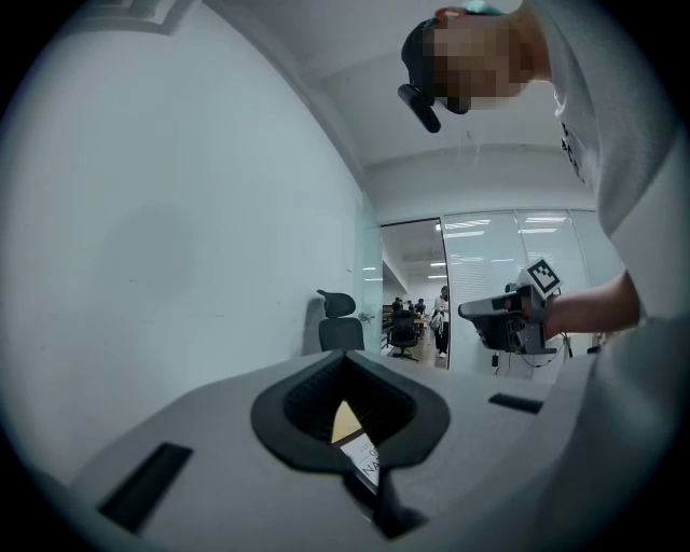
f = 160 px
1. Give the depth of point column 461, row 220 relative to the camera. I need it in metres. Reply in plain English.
The distance from the camera to point column 461, row 220 is 1.93 m.
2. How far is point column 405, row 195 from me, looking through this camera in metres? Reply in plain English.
Point column 405, row 195 appears at a camera distance of 2.33 m.
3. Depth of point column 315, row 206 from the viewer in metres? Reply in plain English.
From the viewpoint of this photo, point column 315, row 206 is 1.03 m away.
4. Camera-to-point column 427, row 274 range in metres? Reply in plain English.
Point column 427, row 274 is at a depth of 4.26 m.
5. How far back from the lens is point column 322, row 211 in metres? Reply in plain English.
Relative to the camera, point column 322, row 211 sits at a depth of 1.12 m.
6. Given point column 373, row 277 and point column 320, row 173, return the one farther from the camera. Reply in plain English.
Ranking point column 373, row 277 and point column 320, row 173 by depth, the farther comes out as point column 373, row 277.
